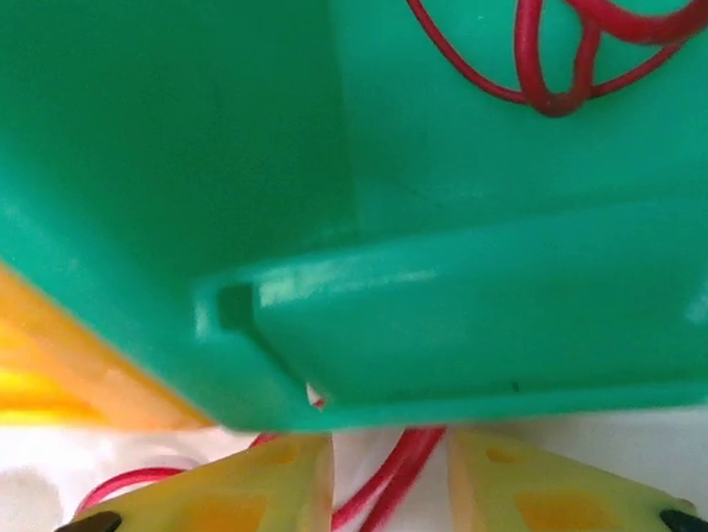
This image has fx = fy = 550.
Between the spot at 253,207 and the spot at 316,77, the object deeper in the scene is the spot at 316,77.
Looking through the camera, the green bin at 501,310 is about 49 millimetres away.
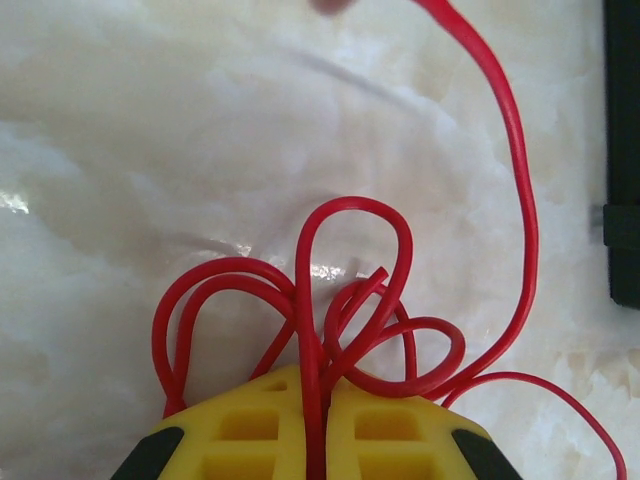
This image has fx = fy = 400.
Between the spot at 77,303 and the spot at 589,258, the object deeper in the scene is the spot at 589,258.
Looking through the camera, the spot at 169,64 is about 77 millimetres away.
